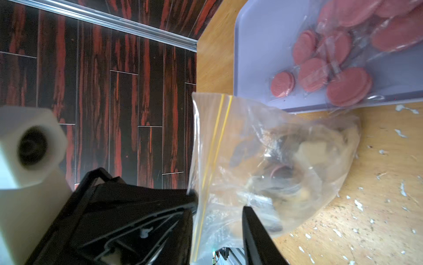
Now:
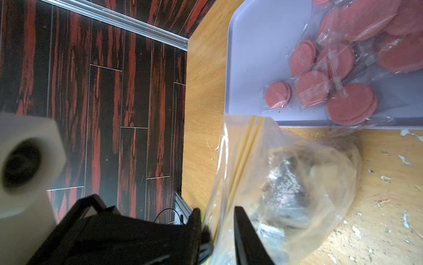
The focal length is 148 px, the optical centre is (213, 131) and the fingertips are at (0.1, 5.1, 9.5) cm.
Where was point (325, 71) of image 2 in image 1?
[324, 57]
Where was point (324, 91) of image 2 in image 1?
[323, 76]
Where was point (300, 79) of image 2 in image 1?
[301, 67]
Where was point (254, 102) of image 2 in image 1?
[260, 93]
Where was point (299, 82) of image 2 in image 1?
[300, 70]
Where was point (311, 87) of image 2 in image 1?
[311, 73]
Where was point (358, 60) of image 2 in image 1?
[354, 44]
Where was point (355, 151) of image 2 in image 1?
[353, 130]
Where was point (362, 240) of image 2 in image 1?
[363, 212]
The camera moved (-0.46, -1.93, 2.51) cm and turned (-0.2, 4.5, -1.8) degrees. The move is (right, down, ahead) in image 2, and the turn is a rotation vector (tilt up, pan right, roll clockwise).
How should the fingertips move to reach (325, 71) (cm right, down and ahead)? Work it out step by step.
Same point in image 1: (324, 57)
Lens distortion: small
Without the rotation = (324, 57) rotated by (0.2, -4.5, 1.8) degrees = (309, 63)
Shift in x = 309 - 325 = -16 px
Pixels from centre = 309 - 213 = 96 px
Depth = (focal length · move right - pixels from centre · move ahead) / shift = (148 · (-0.46) - 96 · 2.51) / (-16) = (-68.08 - 240.96) / (-16) = -309.04 / (-16) = 19.3 cm
Right of the camera ≈ 14.6 cm
Down from the camera ≈ -7.3 cm
Offset = (right, down, depth) - fingertips = (14.6, -7.3, 19.3) - (0.1, 5.1, 9.5) = (14.5, -12.4, 9.8) cm
Would the fingertips close on that exact spot? no
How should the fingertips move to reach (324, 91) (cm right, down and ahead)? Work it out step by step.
Same point in image 1: (323, 76)
Lens distortion: small
Without the rotation = (323, 76) rotated by (0.2, -4.5, 1.8) degrees = (308, 81)
Shift in x = 308 - 324 = -16 px
Pixels from centre = 308 - 213 = 95 px
Depth = (focal length · move right - pixels from centre · move ahead) / shift = (148 · (-0.46) - 95 · 2.51) / (-16) = (-68.08 - 238.45) / (-16) = -306.53 / (-16) = 19.2 cm
Right of the camera ≈ 14.3 cm
Down from the camera ≈ -4.8 cm
Offset = (right, down, depth) - fingertips = (14.3, -4.8, 19.2) - (0.1, 5.1, 9.5) = (14.2, -9.9, 9.7) cm
Would the fingertips close on that exact spot? no
